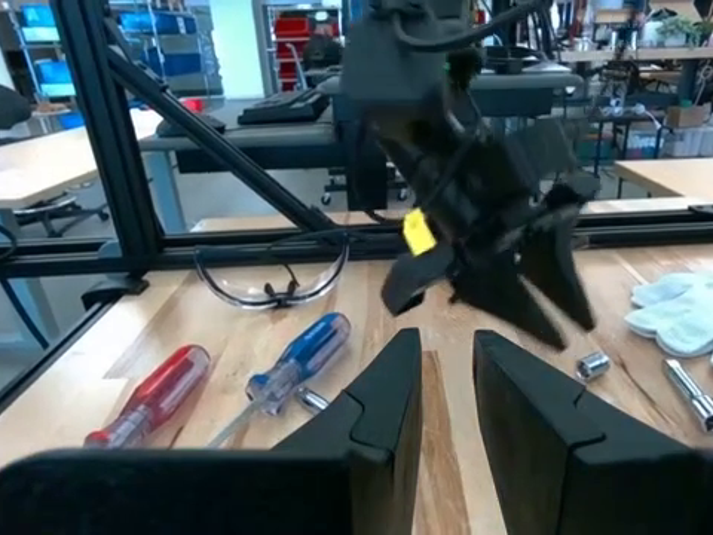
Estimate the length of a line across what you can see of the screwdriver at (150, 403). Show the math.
True size ≈ 2.9 cm
Opposite edges: (135, 388), (167, 420)
Size in pixels = √((167 − 135)² + (420 − 388)²) = 45 px
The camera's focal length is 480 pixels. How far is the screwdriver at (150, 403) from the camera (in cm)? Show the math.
Distance = focal length × true size ÷ size in pixels = 480 × 2.9 ÷ 45 = 30.9 cm
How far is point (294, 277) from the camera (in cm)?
50.9
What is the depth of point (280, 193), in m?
0.533
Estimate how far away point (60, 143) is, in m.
2.113
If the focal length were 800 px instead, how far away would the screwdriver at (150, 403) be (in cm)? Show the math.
Distance = focal length × true size ÷ size in pixels = 800 × 2.9 ÷ 45 = 51.6 cm
